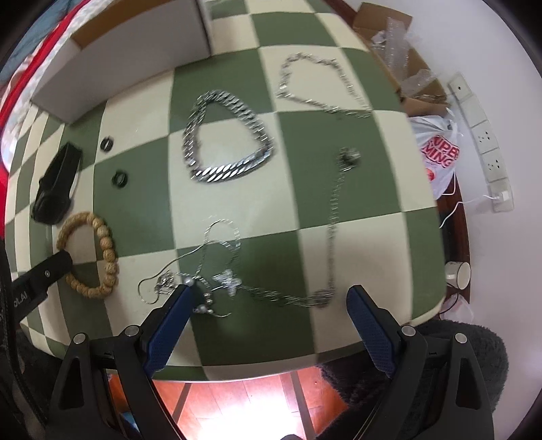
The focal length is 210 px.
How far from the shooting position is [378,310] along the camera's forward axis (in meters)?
0.083

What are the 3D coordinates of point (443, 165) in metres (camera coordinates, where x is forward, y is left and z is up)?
(0.401, -0.477, 0.177)

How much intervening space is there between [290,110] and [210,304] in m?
0.139

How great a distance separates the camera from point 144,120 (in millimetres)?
126

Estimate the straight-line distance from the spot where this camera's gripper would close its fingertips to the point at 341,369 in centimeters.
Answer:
22.0

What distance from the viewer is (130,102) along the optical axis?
12.7 centimetres

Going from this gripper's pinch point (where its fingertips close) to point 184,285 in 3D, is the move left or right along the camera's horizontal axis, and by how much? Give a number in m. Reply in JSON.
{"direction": "left", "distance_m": 0.050}

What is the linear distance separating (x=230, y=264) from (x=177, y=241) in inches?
1.46

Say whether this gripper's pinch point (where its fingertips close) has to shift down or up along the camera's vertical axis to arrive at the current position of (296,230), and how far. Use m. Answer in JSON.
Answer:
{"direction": "up", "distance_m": 0.036}

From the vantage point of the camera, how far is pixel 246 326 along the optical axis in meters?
0.119

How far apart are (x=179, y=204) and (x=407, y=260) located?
0.520ft

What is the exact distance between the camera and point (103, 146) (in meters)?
0.124

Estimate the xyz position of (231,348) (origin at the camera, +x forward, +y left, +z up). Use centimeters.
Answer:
(11.8, 2.4, -7.7)

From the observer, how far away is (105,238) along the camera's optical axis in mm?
117

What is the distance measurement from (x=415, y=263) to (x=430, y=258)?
0.017 meters

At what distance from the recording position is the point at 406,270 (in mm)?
122

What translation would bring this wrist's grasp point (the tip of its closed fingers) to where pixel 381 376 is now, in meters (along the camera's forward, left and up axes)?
(0.044, -0.131, -0.137)

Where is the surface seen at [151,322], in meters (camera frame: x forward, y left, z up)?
(0.075, 0.052, -0.041)

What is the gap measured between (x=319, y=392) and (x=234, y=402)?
0.991 feet

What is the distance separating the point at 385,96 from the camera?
13.0 cm

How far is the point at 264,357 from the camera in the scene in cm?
11.7

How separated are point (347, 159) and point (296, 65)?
9.3 cm
